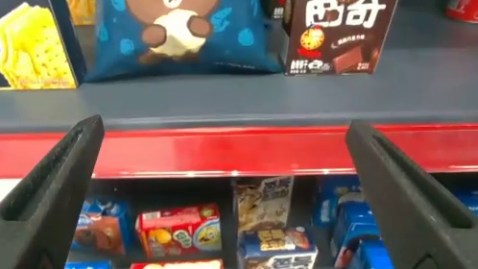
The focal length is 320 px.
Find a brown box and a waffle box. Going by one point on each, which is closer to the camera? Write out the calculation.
Brown box: at (341, 2), depth ≈ 28.0 cm
Waffle box: at (277, 252), depth ≈ 45.7 cm
Compare the depths: 28.0 < 45.7
Closer to the camera: brown box
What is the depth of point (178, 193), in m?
0.676
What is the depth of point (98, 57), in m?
0.311
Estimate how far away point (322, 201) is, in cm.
62.4
